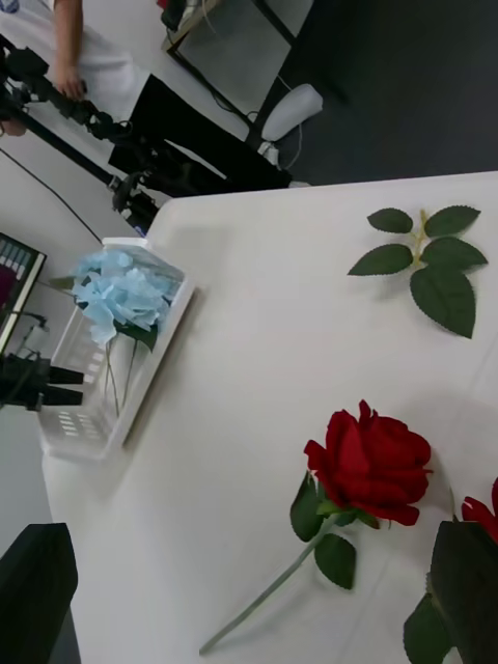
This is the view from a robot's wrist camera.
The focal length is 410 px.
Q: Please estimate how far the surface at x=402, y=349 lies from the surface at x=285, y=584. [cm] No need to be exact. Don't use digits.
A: twenty-three centimetres
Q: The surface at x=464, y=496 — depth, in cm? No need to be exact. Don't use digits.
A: twenty-eight centimetres
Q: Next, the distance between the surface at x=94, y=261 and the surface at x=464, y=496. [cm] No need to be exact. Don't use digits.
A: sixty-six centimetres
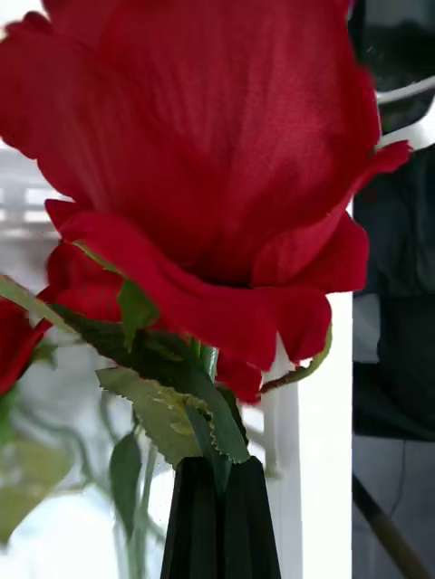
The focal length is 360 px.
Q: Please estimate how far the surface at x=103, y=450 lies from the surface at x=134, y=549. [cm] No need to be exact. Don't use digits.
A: eight centimetres
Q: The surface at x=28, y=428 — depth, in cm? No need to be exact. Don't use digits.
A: twenty-two centimetres
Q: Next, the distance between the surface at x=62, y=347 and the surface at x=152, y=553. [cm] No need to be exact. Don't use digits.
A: seventeen centimetres
